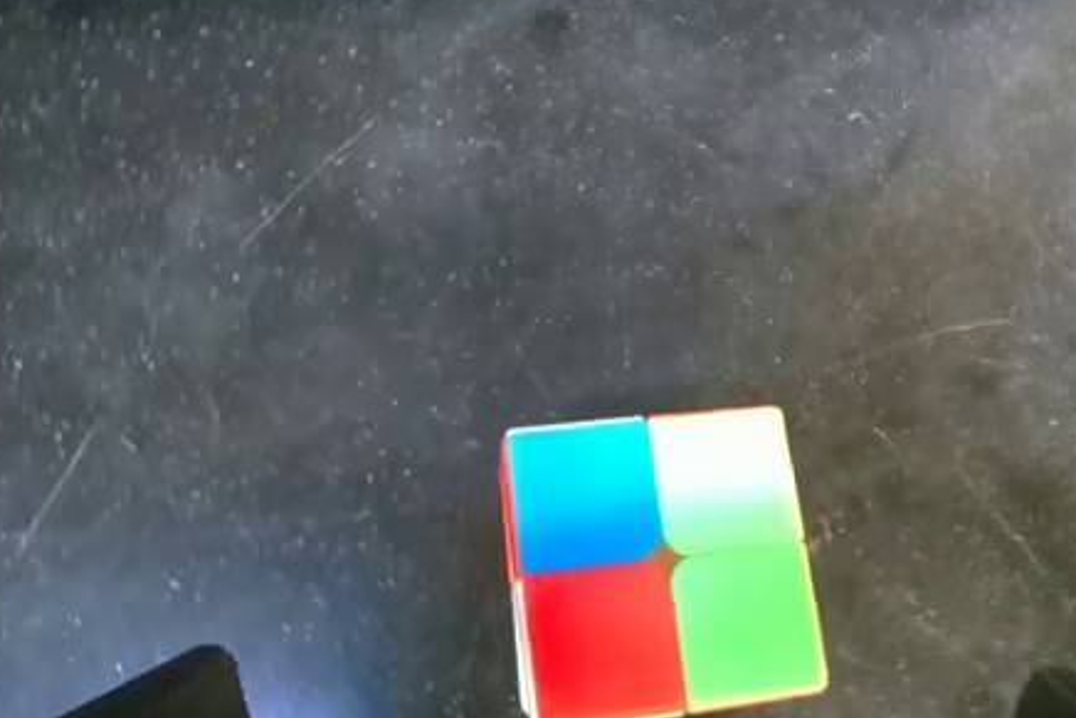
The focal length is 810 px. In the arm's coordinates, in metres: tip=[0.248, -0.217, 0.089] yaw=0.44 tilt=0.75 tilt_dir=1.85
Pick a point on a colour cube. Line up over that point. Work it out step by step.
Colour cube: at (660, 561)
Spot straight below the gripper: (605, 659)
Offset right in the image ≈ 0.009 m
Offset up in the image ≈ 0.016 m
Image right, in the arm's axes = (cos(yaw), sin(yaw)) = (cos(0.44), sin(0.44)) = (0.905, 0.426)
Image up, in the arm's axes = (-sin(yaw), cos(yaw)) = (-0.426, 0.905)
Move = offset right · image right + offset up · image up = 0.009 · (0.905, 0.426) + 0.016 · (-0.426, 0.905) = (0.001, 0.018) m
Target = tip + move = (0.248, -0.217) + (0.001, 0.018) = (0.249, -0.199) m
Distance to move = √(0.001² + 0.018²) = 0.018 m
Lined up already (within 0.02 m)? 0.018 < 0.02, so yes
